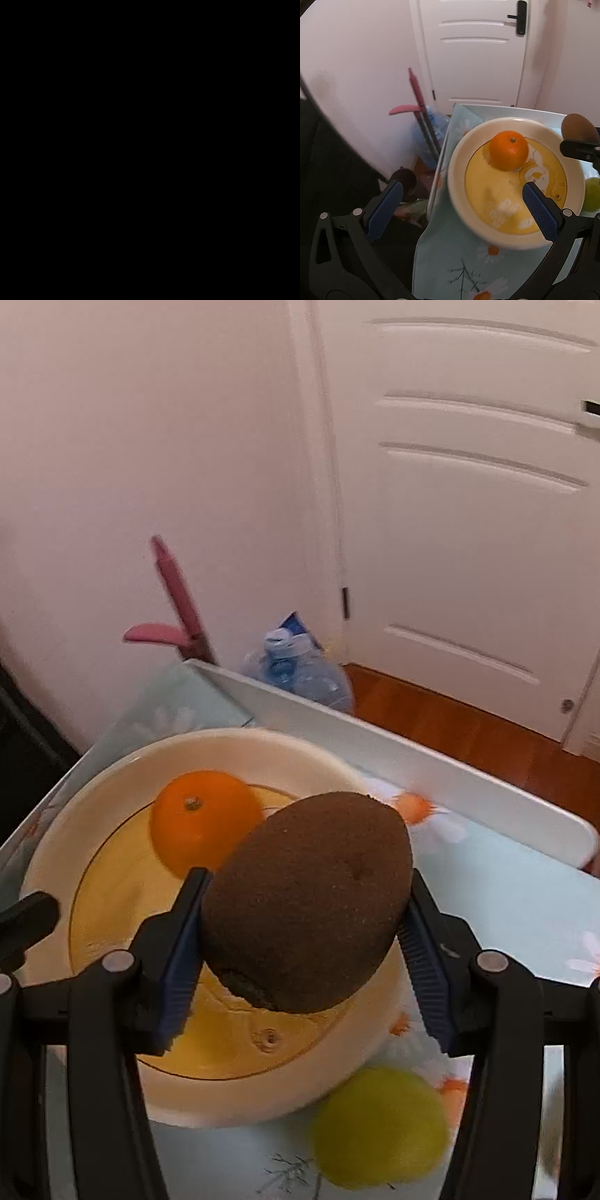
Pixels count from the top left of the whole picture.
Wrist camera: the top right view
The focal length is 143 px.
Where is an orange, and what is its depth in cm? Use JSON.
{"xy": [509, 154], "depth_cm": 17.2}
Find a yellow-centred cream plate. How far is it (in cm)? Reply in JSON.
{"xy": [457, 185], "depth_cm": 16.9}
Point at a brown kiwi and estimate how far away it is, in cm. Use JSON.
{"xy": [578, 130], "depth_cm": 11.1}
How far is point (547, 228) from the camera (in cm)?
6.3
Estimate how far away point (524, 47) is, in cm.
79.3
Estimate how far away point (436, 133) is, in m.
0.75
